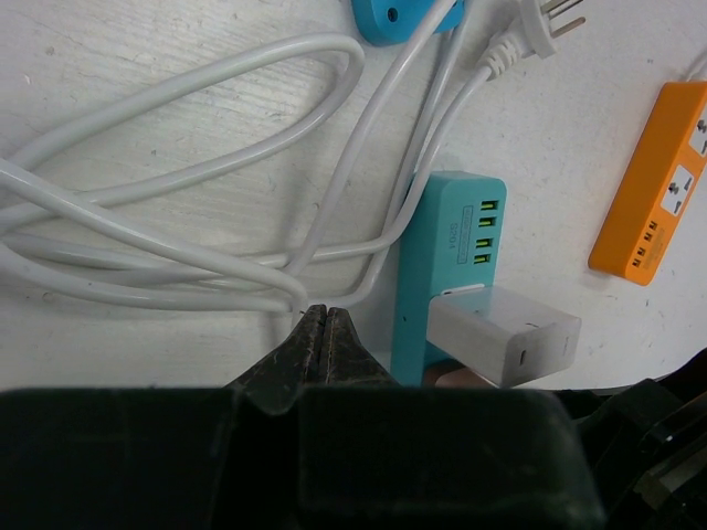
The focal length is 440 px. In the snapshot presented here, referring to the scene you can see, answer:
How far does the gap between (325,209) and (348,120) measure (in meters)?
0.049

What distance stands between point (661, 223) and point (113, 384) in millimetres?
395

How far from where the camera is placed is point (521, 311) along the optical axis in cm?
22.3

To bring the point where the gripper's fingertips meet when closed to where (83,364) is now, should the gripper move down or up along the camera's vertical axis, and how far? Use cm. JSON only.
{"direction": "down", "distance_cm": 2.6}

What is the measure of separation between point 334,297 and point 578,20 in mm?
216

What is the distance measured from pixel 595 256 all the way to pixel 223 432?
38.6cm

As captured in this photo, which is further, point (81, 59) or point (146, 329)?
point (146, 329)

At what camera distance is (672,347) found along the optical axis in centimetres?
49.5

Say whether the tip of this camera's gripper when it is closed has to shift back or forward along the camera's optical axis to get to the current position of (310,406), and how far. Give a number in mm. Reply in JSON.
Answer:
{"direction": "back", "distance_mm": 114}

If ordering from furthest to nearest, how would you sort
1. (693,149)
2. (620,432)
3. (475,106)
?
(693,149) → (475,106) → (620,432)

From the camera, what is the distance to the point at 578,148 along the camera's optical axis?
0.312 m

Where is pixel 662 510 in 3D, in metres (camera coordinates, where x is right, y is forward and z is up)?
(0.085, 0.116, -0.065)

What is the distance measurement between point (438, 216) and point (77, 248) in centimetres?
16.8

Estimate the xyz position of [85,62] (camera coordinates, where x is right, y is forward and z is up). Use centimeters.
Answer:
(-9.7, 16.0, 7.7)

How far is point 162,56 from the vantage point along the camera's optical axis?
171mm

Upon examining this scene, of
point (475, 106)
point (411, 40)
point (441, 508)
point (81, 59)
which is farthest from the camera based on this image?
point (475, 106)

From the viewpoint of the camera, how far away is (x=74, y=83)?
0.525ft

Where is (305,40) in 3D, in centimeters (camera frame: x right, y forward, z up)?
(-1.6, 17.1, 9.1)

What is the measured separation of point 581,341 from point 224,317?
0.331 metres

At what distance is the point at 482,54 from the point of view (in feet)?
0.807

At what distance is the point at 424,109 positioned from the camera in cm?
23.4

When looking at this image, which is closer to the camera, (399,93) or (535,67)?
(399,93)

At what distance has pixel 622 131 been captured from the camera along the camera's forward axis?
0.331 meters

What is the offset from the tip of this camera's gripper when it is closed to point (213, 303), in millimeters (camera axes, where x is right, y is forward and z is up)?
(-57, 57, 1)

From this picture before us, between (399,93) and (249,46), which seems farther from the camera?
(399,93)

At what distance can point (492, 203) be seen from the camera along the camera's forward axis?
0.243 meters

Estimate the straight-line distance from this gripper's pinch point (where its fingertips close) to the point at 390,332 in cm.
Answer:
13.1
